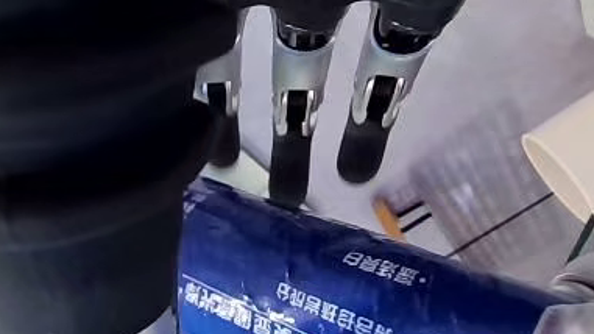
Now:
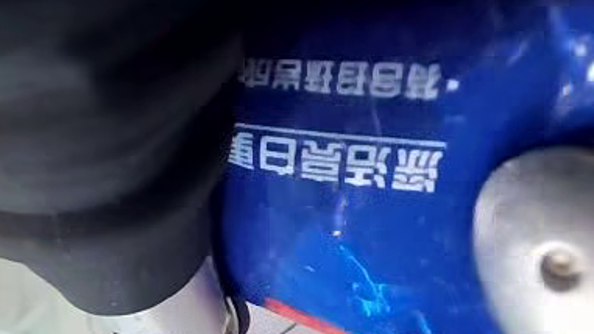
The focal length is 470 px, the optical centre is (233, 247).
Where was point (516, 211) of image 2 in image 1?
moved
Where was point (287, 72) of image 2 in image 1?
moved
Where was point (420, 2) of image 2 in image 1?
moved
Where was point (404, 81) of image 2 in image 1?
moved
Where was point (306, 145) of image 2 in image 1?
moved
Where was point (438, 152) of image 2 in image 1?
moved
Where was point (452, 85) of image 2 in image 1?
moved
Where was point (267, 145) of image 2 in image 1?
moved
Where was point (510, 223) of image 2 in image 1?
moved
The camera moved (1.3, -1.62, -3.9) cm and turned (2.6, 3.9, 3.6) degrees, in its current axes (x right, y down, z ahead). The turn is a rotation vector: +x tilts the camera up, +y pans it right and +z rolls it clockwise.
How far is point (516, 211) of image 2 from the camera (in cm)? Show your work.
Same point in image 1: it moved, so can't triangulate
Depth: about 5.6 cm
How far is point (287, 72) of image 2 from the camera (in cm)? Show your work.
Same point in image 1: it moved, so can't triangulate
Depth: about 7.2 cm
